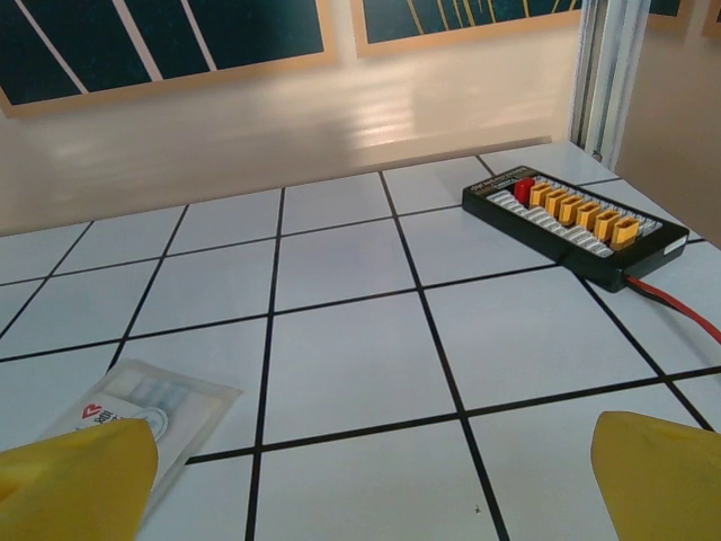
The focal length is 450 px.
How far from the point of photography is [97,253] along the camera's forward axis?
399 mm

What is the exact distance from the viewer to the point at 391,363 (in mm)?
246

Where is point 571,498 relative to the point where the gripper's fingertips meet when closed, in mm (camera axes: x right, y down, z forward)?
(82, 55, 83)

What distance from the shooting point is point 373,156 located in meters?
0.484

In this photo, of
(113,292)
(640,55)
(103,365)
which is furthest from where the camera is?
(640,55)

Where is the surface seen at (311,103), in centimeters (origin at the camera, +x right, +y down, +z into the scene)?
(-4.9, -17.4, 45.0)

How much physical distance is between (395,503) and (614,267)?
0.186m

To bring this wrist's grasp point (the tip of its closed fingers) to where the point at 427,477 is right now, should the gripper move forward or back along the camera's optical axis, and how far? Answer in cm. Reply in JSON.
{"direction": "forward", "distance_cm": 9.8}

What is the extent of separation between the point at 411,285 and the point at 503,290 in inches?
2.30

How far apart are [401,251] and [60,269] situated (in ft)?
0.974

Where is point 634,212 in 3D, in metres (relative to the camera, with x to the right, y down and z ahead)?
(0.187, -0.043, 0.301)

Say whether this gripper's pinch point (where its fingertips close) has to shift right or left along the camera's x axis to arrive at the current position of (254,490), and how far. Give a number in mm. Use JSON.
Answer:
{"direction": "left", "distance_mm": 49}

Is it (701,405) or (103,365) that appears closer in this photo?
(701,405)

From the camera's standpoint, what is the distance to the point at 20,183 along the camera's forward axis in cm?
46.5

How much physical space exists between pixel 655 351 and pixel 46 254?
0.485 m

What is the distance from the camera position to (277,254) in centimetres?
35.5

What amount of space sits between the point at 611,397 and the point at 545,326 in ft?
0.174

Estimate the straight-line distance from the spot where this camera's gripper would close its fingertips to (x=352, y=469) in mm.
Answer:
119

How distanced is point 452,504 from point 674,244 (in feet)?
0.697

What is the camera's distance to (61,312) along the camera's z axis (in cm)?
33.0

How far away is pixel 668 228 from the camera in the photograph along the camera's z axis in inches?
11.04

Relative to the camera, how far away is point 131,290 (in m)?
0.342

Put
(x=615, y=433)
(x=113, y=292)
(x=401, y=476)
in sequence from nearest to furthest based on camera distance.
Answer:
(x=615, y=433)
(x=401, y=476)
(x=113, y=292)

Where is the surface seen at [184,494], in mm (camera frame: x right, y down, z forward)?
(-80, 99, 200)

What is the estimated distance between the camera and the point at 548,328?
0.250 m

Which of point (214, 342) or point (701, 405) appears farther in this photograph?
point (214, 342)

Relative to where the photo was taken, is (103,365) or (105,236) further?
(105,236)
